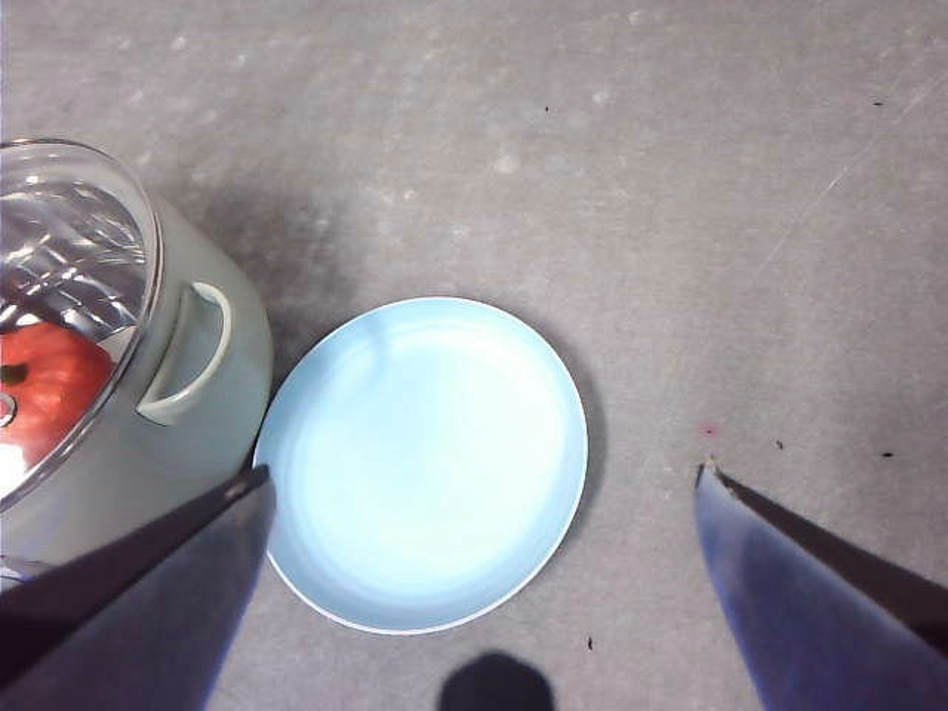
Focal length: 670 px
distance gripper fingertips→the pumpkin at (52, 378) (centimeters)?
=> 32.4 centimetres
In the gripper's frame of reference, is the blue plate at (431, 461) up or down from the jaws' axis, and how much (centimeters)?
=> down by 13.5 centimetres
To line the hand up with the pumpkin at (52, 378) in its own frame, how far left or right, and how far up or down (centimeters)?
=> left by 23.1 centimetres and down by 7.0 centimetres
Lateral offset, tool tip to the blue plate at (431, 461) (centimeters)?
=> left by 3.2 centimetres
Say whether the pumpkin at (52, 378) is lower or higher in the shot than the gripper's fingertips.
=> higher
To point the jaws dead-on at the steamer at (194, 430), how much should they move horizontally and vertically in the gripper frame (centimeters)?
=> left by 15.3 centimetres and down by 9.3 centimetres
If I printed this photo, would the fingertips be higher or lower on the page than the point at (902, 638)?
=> higher
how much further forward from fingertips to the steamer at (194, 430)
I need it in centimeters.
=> 19.9 centimetres
